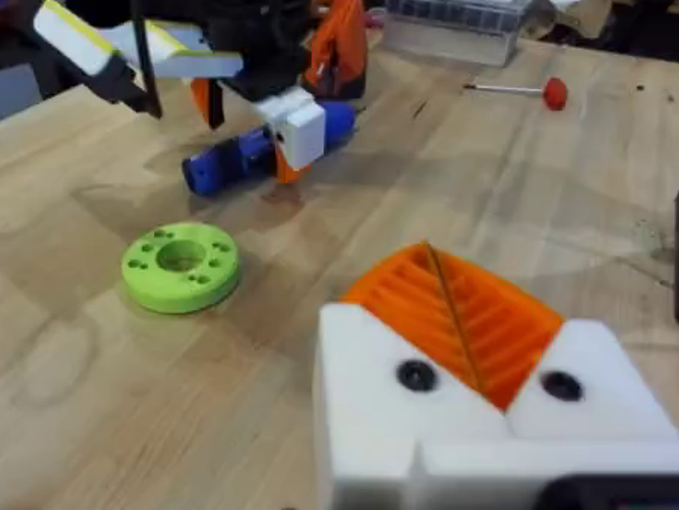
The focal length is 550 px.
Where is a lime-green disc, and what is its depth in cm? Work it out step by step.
Position in the image: (180, 262)
Edge pixels: (121, 267), (238, 267)
Size in pixels = 238 - 121 = 117 px
Real size: about 8.7 cm
Depth = focal length * real size / size in pixels = 550 * 8.7 / 117 = 40.9 cm
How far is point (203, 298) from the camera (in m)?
0.396
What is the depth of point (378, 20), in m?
0.923
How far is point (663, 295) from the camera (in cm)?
41.7
